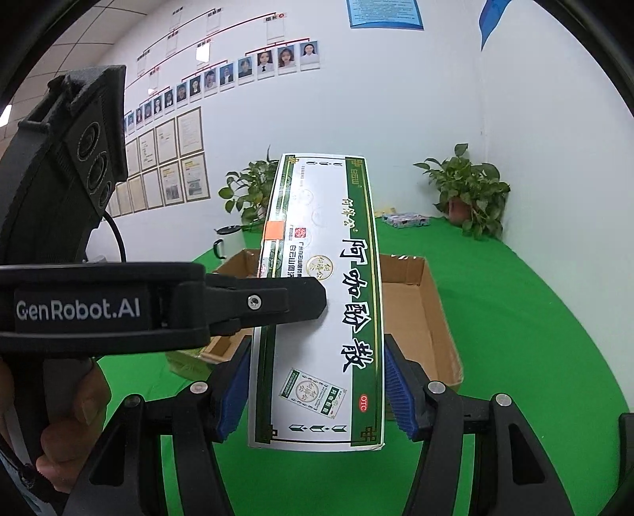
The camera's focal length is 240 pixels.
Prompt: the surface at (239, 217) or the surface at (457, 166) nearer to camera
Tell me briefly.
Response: The surface at (457, 166) sits closer.

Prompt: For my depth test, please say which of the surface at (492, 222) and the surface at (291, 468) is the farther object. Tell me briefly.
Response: The surface at (492, 222), it's more distant.

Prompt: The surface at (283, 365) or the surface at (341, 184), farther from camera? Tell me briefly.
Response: The surface at (341, 184) is the farther one.

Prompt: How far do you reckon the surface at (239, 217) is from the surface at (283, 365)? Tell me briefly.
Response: Around 147.7 centimeters, point to point.

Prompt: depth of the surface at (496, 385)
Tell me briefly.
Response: The surface at (496, 385) sits about 26.3 centimeters away.

